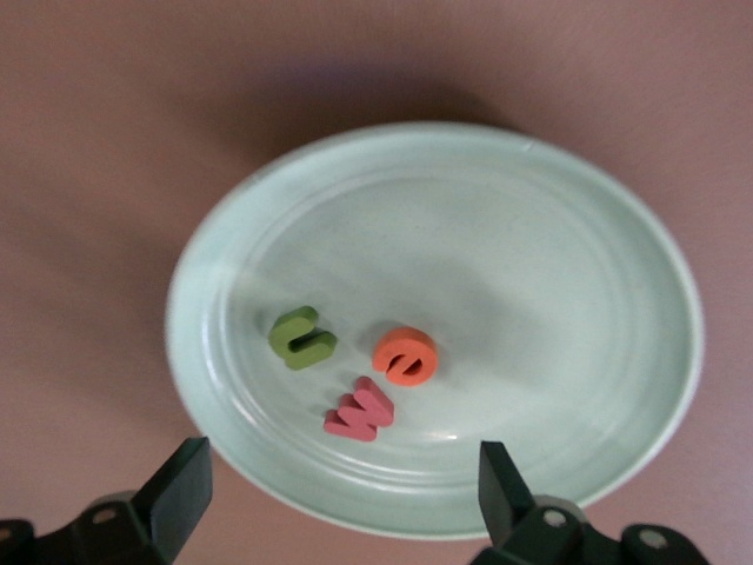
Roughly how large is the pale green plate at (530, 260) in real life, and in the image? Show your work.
Real span ≈ 19.1 cm
Opposite edges: (166, 331), (702, 331)
Span in the image = 702 − 166 = 536 px
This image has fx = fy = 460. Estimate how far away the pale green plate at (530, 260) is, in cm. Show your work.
Depth = focal length × real span ÷ span in the image = 460 × 19.1 ÷ 536 = 16.4 cm
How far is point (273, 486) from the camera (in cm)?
21.6
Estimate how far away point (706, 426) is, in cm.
20.6
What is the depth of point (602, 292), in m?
0.170
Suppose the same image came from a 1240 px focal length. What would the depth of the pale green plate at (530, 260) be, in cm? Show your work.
Depth = focal length × real span ÷ span in the image = 1240 × 19.1 ÷ 536 = 44.2 cm
